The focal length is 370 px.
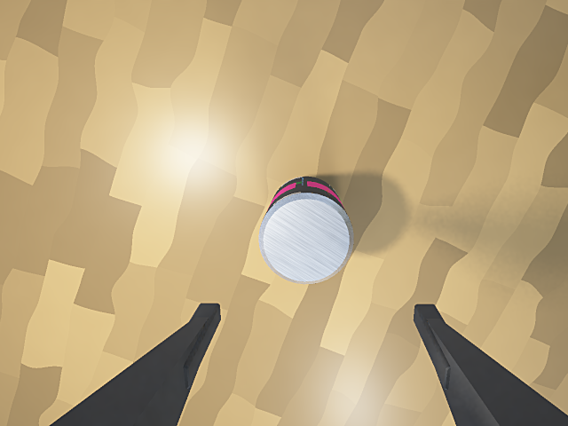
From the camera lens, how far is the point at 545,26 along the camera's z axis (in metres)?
0.334

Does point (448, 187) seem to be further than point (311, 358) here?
No

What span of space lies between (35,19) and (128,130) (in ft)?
0.410

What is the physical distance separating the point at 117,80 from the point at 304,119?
0.604 ft

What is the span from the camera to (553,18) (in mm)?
332

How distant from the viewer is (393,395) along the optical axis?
17.01 inches

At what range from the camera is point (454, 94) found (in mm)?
353

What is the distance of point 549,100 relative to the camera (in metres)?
0.348

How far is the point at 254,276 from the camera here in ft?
1.339

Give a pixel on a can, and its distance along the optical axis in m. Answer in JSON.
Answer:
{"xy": [306, 232], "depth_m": 0.280}

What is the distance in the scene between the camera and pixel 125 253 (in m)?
0.411

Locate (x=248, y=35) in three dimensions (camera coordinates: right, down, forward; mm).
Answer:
(-33, -168, 355)

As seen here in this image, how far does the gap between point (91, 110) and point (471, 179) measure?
390 mm

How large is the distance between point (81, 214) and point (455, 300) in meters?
0.416

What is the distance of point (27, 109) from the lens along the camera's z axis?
38.3cm

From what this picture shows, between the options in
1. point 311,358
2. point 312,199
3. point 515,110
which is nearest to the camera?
point 312,199

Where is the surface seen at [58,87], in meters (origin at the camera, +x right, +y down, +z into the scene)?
(-0.216, -0.121, 0.376)
